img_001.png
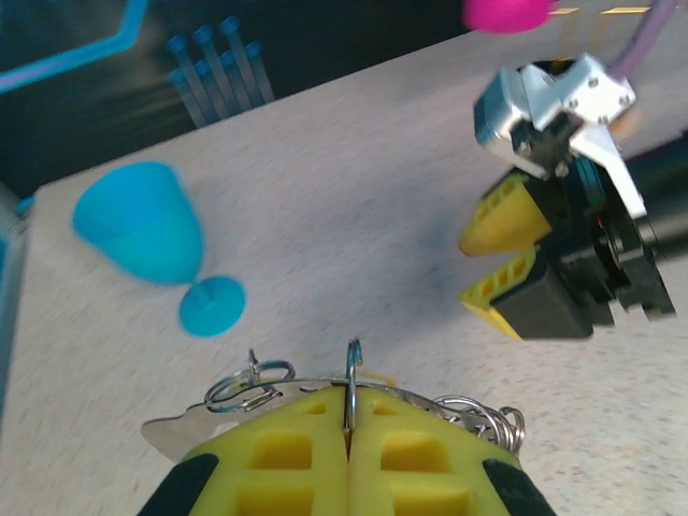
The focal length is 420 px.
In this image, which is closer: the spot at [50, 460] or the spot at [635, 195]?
the spot at [635, 195]
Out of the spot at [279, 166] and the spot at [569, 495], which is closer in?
the spot at [569, 495]
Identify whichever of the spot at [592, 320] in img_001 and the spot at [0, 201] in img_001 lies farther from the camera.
the spot at [0, 201] in img_001
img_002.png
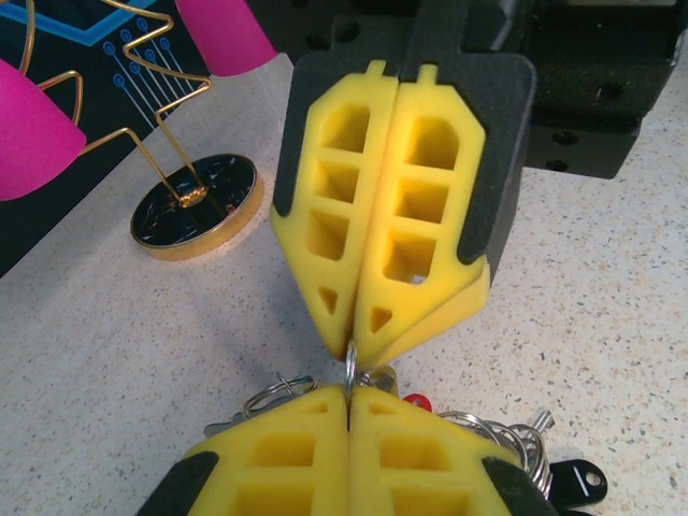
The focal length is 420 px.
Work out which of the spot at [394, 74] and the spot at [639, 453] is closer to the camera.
the spot at [394, 74]
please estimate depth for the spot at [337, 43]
9.5 cm
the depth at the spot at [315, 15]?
10.5 cm
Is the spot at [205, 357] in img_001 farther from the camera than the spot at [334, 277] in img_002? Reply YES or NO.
YES
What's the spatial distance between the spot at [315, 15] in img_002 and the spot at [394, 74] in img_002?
3.5 cm
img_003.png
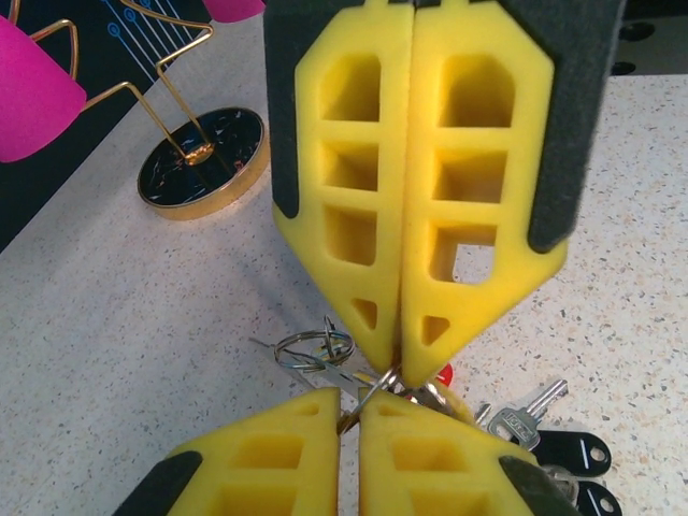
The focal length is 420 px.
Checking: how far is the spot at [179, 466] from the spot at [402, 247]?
4.8 cm
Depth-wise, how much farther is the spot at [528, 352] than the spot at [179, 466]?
19.4 cm
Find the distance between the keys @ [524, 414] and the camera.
23.5 cm
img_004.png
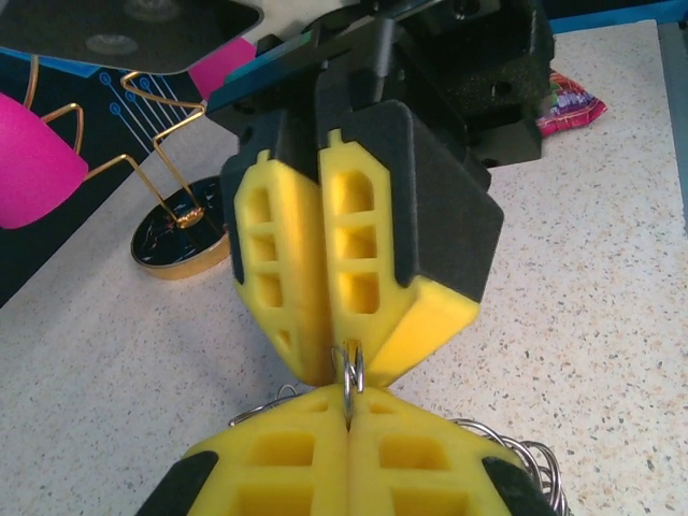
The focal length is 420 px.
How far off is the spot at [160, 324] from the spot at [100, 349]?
6.7 cm
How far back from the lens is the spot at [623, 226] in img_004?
32.4 cm
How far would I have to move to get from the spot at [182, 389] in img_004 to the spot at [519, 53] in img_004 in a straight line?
34.9 cm
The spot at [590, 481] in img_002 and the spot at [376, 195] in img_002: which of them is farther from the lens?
the spot at [590, 481] in img_002
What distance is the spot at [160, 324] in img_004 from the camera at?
41.4 cm
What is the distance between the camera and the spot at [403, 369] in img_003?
7.8 cm
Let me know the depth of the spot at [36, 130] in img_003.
29.3 cm
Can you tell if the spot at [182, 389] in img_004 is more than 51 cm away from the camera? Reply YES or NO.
NO
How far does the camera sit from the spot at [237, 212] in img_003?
41.3 cm
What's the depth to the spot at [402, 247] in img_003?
7.0 cm
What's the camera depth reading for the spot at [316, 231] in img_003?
7.6 cm
